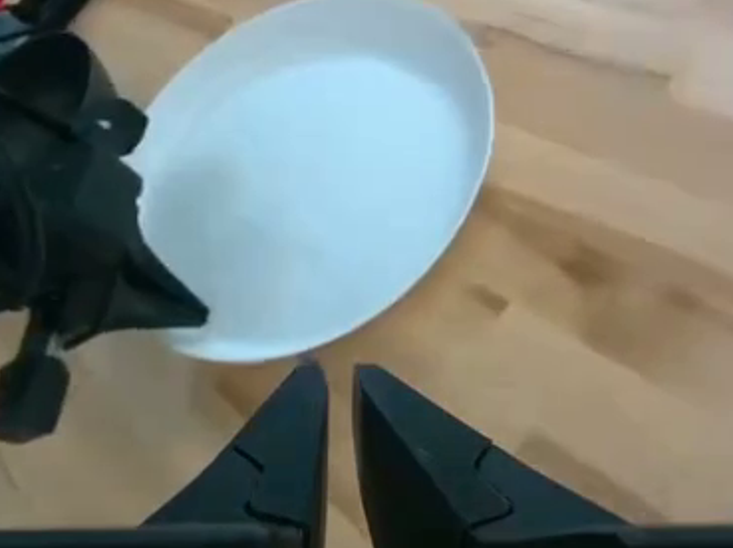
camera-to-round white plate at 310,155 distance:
411 mm.
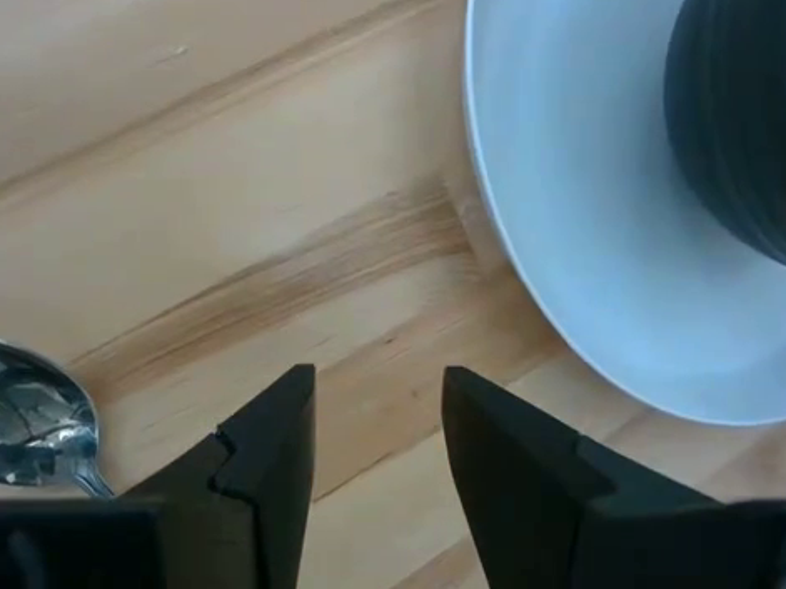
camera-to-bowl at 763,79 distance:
145 mm.
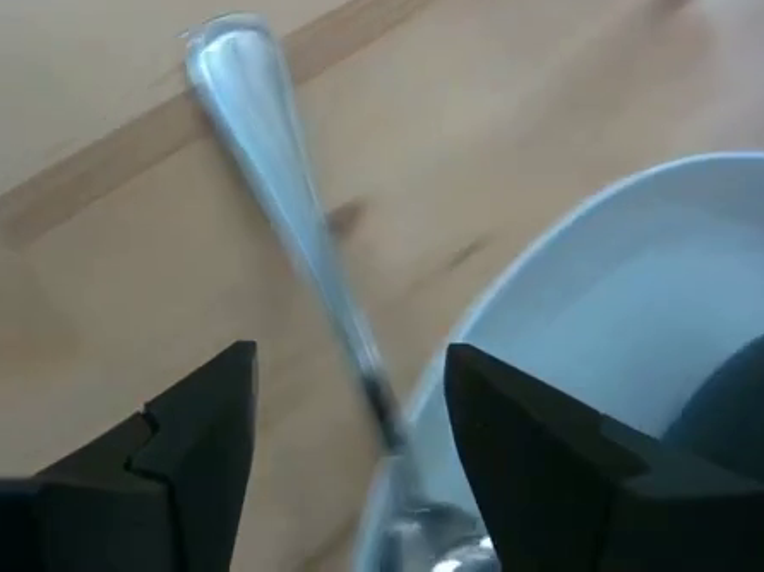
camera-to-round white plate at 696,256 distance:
186 mm.
